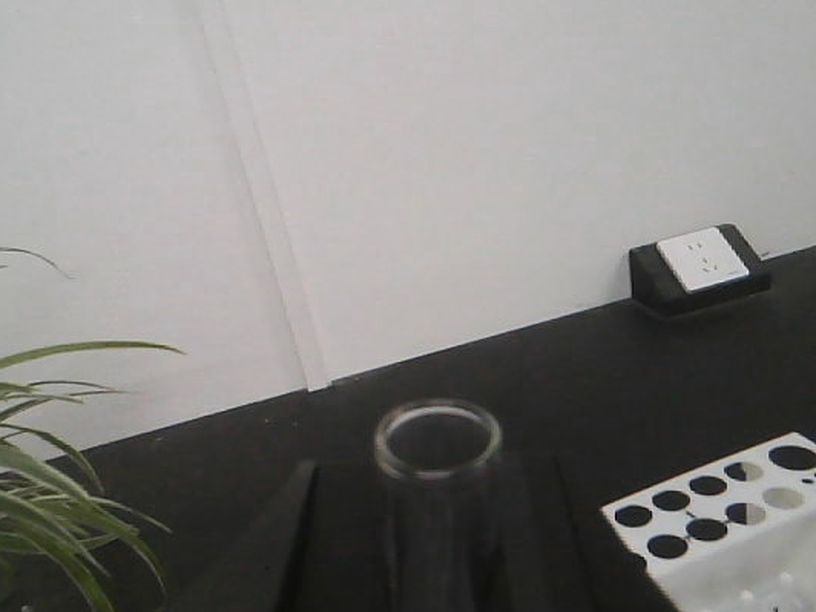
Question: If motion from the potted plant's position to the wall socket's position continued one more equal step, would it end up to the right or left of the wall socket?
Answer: right

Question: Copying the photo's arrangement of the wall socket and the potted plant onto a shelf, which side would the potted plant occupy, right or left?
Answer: left

